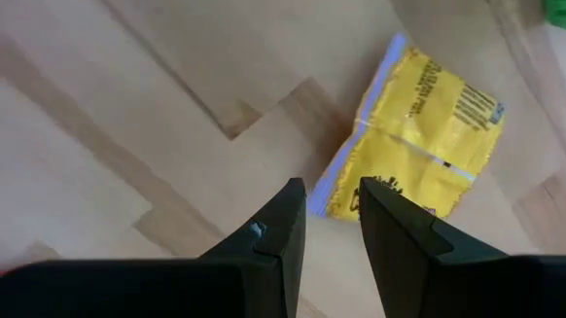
Q1. What forward distance along the approach axis separates the fingertips from the yellow packet? Roughly is fine. Tell me briefly.
A1. 33 mm from the fingertips.

Q2. How big is the sideways gap from the hand to the yellow packet, and which way? Roughly is fine. Tell me briefly.
A2. About 38 mm right, I think.

